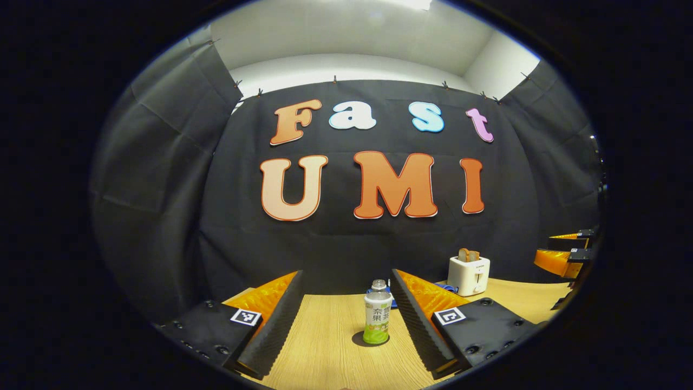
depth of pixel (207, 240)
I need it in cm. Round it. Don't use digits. sixty-one centimetres
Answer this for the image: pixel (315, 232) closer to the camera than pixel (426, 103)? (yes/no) yes
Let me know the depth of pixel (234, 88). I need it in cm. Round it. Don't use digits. eighty-four centimetres
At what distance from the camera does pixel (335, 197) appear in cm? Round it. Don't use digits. sixty-eight centimetres
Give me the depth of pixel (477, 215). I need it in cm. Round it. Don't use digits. sixty-five centimetres
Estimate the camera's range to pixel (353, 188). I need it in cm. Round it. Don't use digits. sixty-eight centimetres
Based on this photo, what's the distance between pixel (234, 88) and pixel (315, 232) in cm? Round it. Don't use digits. one hundred thirty-four centimetres
